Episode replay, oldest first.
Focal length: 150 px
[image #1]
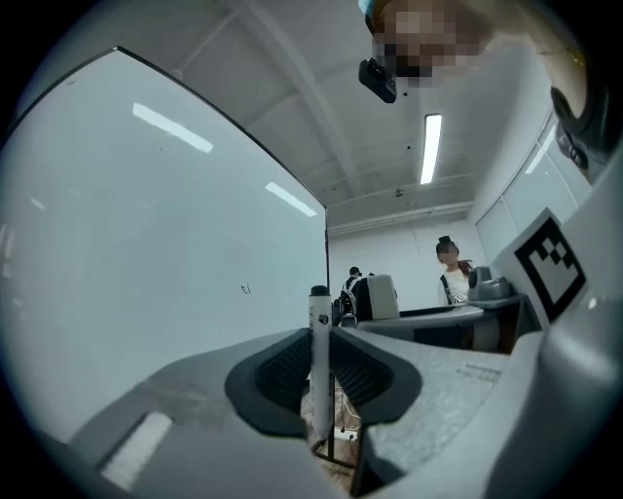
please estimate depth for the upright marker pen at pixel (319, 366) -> 9.6 cm, roughly.
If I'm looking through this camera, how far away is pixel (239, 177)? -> About 42.8 cm from the camera.
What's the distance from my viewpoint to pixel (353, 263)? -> Its depth is about 392.2 cm.
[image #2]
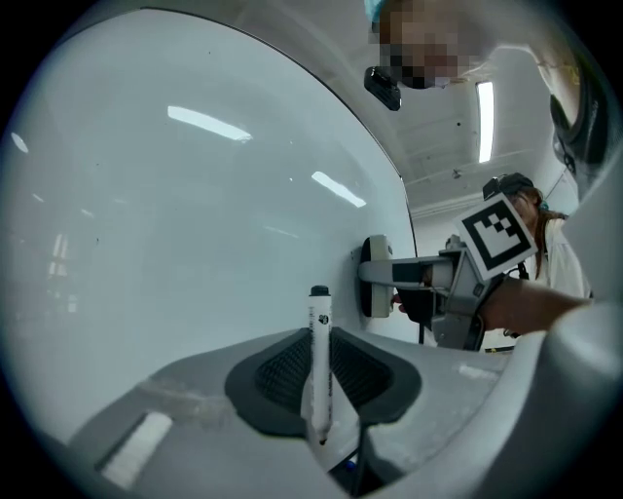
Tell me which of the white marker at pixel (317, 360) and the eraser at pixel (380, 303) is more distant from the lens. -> The eraser is further away.
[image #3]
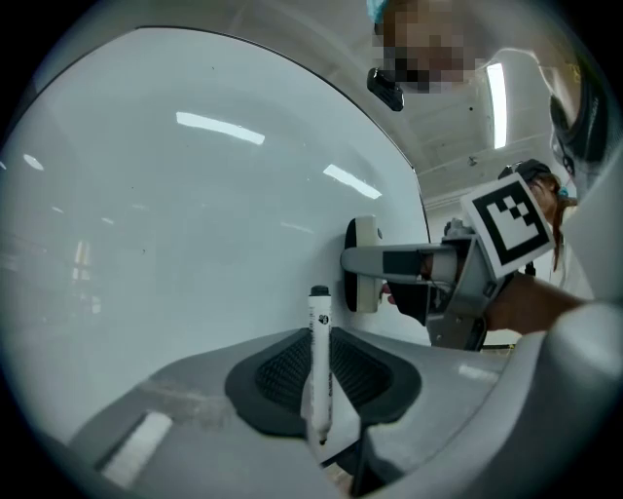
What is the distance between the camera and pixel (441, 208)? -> 271.3 cm from the camera.
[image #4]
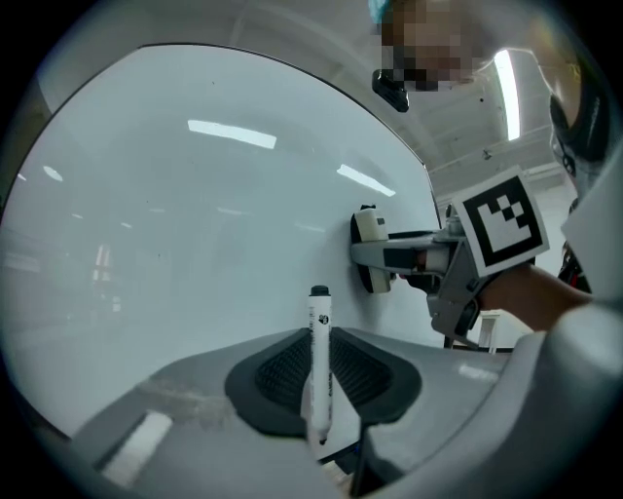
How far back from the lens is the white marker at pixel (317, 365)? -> Close to 9.6 cm.
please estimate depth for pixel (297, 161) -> Estimated at 19.7 cm.
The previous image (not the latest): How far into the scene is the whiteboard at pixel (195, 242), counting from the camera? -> Approximately 10.2 cm.
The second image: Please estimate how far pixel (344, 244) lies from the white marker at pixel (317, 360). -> Roughly 14.4 cm in a straight line.
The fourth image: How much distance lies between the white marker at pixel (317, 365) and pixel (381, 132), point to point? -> Approximately 62.2 cm.
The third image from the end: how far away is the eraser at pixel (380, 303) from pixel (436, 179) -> Around 411.6 cm.
